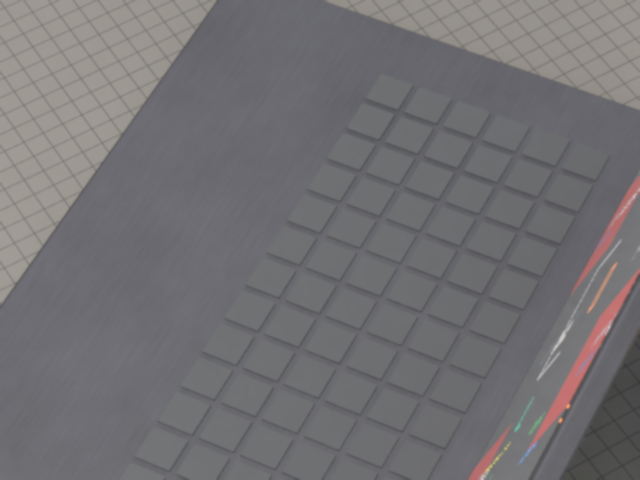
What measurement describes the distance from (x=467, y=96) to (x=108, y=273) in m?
0.181

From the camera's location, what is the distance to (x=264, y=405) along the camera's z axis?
3.446 feet

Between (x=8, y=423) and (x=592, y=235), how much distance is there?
0.259 m

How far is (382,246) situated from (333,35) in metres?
0.124

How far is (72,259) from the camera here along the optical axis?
3.610 ft

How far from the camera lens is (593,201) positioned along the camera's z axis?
110.7 centimetres

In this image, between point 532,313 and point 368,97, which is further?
point 368,97

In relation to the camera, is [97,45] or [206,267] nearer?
[206,267]

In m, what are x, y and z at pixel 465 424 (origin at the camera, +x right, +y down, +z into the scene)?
(0.059, 0.074, 1.040)

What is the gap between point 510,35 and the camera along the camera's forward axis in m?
1.183

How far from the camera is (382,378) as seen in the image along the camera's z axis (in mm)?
1056

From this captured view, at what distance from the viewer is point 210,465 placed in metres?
1.033

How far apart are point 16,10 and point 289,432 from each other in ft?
0.917

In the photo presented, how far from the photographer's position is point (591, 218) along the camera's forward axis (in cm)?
110.2

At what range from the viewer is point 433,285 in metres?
1.082

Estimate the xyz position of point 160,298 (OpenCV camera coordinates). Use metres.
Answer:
(-0.067, 0.025, 1.086)

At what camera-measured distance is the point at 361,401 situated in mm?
1048

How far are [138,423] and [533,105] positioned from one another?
9.24 inches

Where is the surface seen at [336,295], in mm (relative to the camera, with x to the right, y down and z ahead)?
(7, 23, 1083)

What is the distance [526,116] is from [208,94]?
0.467 feet

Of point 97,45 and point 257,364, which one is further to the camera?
point 97,45
